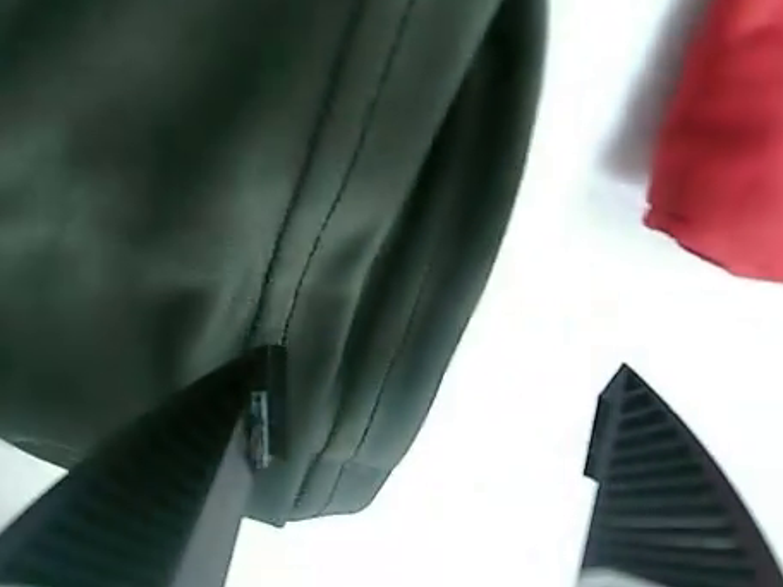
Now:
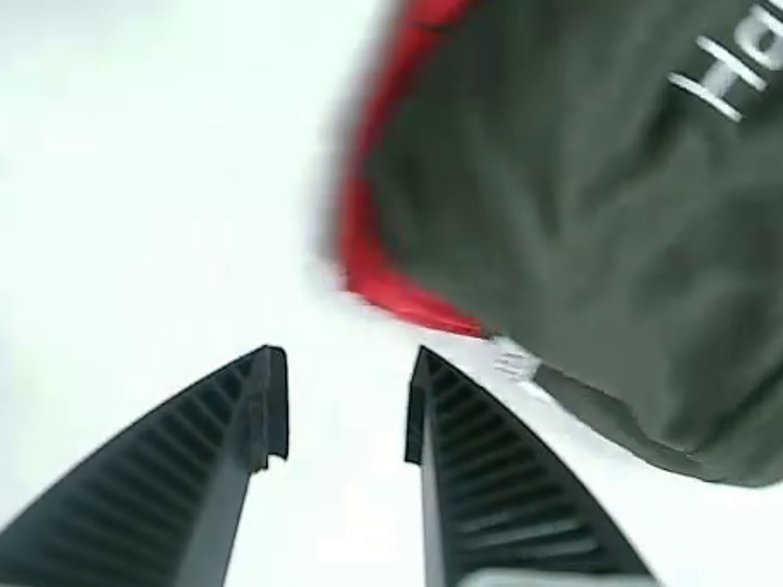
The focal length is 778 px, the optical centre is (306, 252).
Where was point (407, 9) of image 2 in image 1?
out of view
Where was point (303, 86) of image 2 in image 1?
out of view
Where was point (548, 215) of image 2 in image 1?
out of view
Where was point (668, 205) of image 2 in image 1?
out of view
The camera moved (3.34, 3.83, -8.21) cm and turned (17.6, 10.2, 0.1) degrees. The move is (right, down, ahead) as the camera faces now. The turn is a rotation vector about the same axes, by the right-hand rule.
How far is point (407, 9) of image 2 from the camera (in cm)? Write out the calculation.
Same point in image 1: out of view, so can't triangulate
Depth by eye ≈ 23.7 cm
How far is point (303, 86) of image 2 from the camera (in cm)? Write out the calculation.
Same point in image 1: out of view, so can't triangulate
Depth by eye ≈ 23.9 cm
